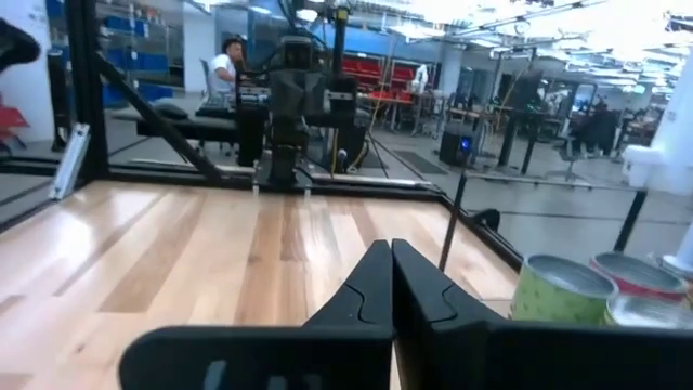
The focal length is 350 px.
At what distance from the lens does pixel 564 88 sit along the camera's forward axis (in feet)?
15.409

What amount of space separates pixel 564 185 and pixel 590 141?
2.653 ft

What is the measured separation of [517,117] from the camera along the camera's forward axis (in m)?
4.872

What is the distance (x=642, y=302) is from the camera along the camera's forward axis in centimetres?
20.4

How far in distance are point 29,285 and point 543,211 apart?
162.16 inches

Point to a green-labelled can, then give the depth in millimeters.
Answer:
[559,293], 254 millimeters

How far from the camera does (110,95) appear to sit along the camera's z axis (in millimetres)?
660

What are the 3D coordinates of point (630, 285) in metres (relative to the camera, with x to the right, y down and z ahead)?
(0.210, 0.066, 0.263)

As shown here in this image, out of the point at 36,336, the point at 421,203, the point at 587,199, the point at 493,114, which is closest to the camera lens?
the point at 36,336

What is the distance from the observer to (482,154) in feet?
16.601

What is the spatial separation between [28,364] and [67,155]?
466 millimetres

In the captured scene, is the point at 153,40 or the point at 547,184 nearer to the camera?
the point at 153,40

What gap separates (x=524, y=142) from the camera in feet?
16.246

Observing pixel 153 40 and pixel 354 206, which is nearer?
pixel 354 206

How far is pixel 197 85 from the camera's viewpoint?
13.036 feet

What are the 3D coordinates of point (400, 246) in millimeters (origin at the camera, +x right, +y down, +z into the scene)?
(13, 13, 99)

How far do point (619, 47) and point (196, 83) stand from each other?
5236mm

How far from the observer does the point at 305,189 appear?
0.751 m
